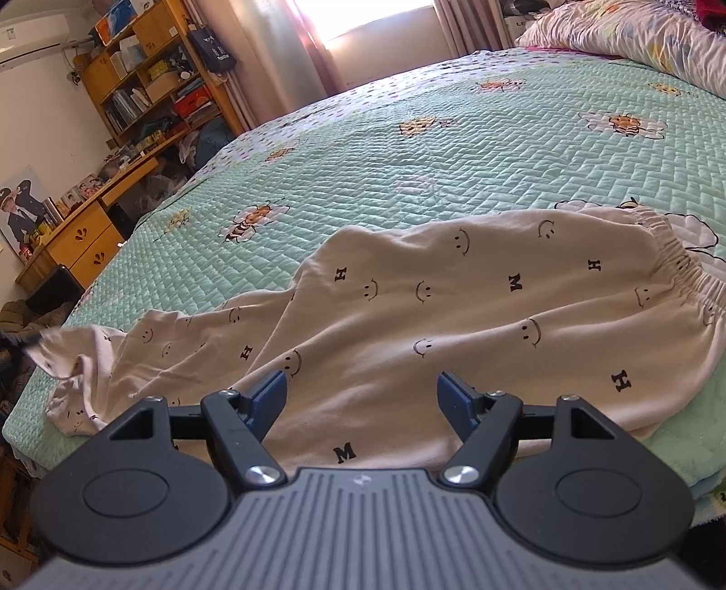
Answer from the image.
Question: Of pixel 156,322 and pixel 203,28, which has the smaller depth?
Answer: pixel 156,322

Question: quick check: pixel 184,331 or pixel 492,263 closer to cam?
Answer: pixel 492,263

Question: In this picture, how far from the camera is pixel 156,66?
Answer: roughly 1711 mm

